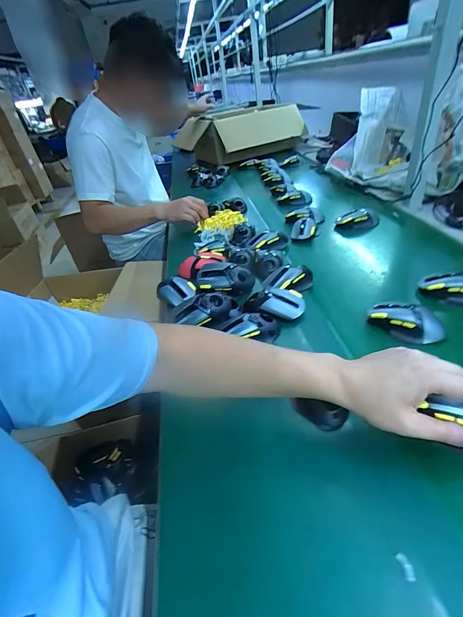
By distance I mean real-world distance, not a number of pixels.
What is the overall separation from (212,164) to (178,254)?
36.09 inches

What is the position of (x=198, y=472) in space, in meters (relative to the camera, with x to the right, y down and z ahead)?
(-0.041, 0.206, 0.390)

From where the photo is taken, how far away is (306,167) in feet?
4.663

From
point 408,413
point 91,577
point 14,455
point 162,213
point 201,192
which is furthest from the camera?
point 201,192

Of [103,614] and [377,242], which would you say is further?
[377,242]

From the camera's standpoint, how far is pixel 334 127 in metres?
1.297

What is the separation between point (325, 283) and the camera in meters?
0.663

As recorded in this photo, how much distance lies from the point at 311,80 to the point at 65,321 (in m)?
2.101

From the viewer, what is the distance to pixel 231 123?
4.870 ft

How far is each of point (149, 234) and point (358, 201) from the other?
2.546 feet

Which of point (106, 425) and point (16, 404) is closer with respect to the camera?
point (16, 404)

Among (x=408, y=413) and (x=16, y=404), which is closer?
(x=16, y=404)

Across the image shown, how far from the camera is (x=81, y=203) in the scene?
40.57 inches

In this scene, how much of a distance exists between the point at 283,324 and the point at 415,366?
26.1cm

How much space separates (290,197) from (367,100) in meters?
0.425

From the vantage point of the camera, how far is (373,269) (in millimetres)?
681

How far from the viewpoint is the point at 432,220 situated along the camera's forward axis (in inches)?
32.13

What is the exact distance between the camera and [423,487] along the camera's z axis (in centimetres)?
33.3

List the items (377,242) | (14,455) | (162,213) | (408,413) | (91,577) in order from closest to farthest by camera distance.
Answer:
1. (14,455)
2. (408,413)
3. (91,577)
4. (377,242)
5. (162,213)

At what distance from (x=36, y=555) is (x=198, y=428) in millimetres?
201

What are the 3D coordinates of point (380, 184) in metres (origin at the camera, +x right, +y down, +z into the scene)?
(0.494, -0.410, 1.028)

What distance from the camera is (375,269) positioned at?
2.245 feet

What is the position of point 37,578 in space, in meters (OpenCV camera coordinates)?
(-0.177, 0.246, 0.283)
